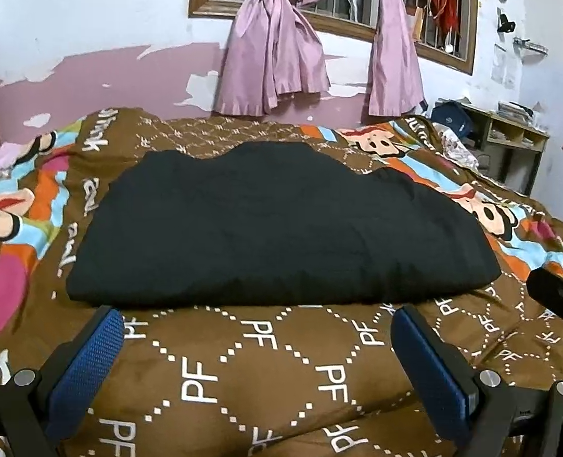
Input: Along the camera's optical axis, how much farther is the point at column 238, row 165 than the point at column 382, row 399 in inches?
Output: 5.2 inches.
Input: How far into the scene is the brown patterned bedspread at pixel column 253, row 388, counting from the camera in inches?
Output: 8.3 inches.
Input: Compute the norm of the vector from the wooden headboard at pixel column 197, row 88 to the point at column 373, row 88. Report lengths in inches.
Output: I don't see any wooden headboard in this image.
